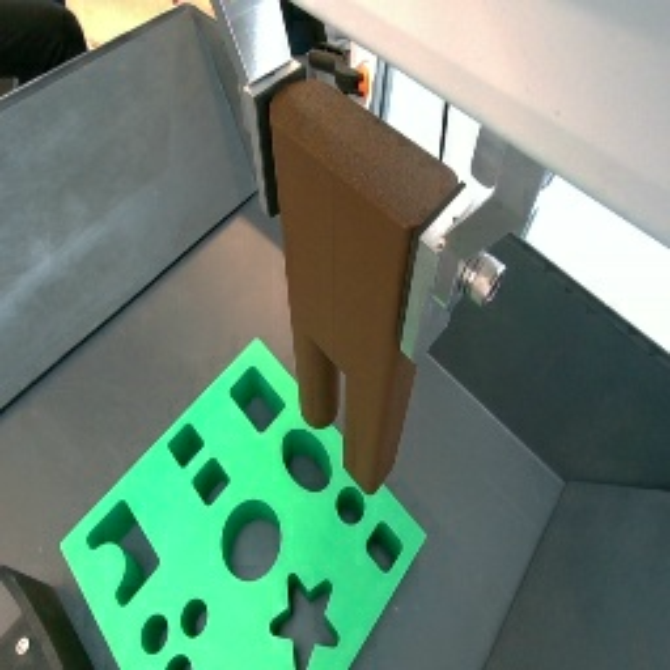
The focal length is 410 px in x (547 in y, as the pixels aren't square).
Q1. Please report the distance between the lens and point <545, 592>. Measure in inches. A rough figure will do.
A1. 15 in.

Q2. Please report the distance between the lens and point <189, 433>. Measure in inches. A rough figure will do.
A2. 16 in.

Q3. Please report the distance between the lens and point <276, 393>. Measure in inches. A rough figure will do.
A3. 17 in.

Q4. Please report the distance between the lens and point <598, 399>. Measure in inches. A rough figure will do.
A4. 15 in.

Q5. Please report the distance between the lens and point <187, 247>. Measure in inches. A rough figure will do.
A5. 22 in.

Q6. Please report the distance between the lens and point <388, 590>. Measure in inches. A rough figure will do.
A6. 14 in.

